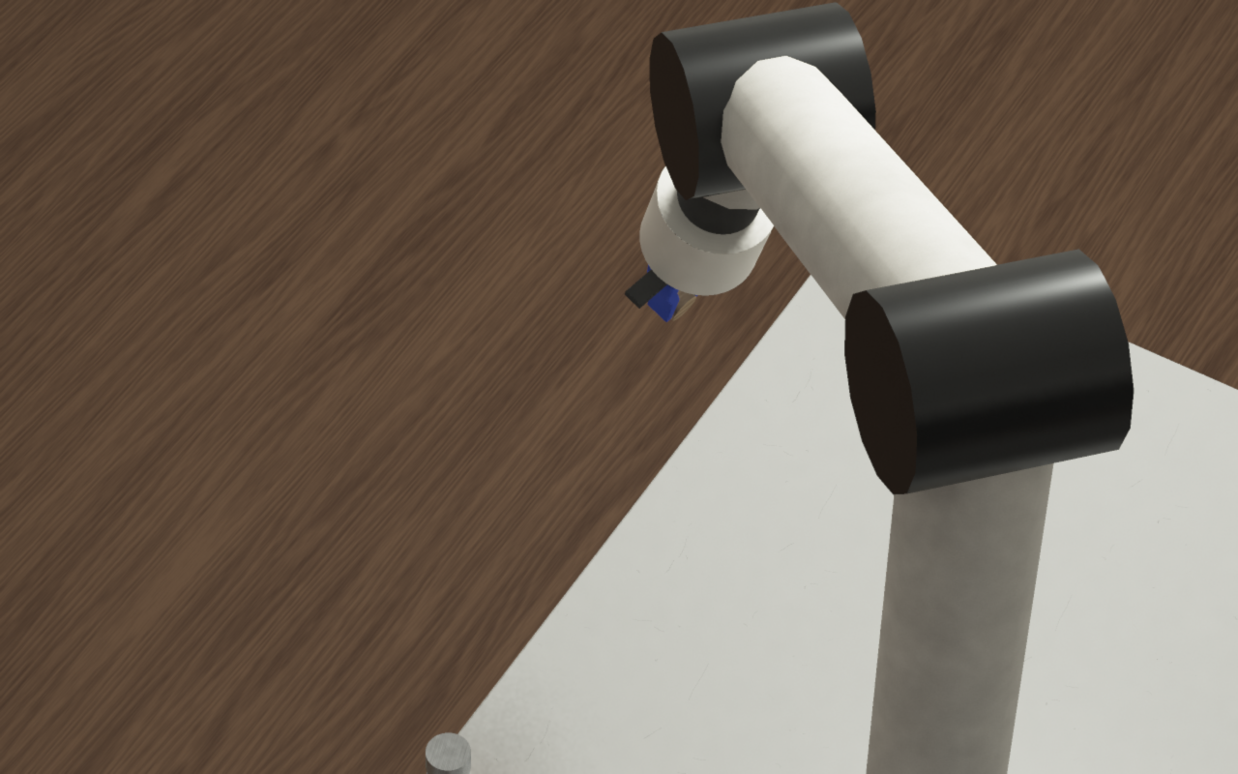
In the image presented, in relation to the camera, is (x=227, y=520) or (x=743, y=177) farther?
(x=227, y=520)

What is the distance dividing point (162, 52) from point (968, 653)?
95.59 inches

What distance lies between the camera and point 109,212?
371.2cm

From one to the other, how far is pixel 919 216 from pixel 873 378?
0.434ft

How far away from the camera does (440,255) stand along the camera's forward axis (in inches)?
145.06

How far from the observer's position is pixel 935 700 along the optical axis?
1697mm

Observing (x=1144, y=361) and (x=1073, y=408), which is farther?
(x=1144, y=361)

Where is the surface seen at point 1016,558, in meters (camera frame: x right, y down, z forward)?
(0.210, 0.091, 1.626)

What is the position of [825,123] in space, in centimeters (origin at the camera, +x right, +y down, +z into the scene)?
(12.1, -15.4, 179.9)

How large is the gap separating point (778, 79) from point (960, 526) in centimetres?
38.3

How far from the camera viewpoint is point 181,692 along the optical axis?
3253 mm

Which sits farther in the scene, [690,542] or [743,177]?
[690,542]

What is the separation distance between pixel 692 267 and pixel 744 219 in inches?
2.21

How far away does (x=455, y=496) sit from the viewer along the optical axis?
3441 mm

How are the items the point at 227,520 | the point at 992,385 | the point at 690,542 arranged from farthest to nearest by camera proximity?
the point at 227,520 > the point at 690,542 > the point at 992,385

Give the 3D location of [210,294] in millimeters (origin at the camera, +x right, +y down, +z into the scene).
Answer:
(-482, -109, 3630)

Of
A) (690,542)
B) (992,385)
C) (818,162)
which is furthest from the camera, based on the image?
(690,542)

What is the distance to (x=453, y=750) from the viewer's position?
2.028 metres

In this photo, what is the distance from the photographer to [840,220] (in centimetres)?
169.8

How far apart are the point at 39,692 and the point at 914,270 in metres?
1.846

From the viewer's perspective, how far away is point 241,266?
3661 mm

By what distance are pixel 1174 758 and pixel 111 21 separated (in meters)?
2.018

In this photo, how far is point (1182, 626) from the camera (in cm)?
249.5
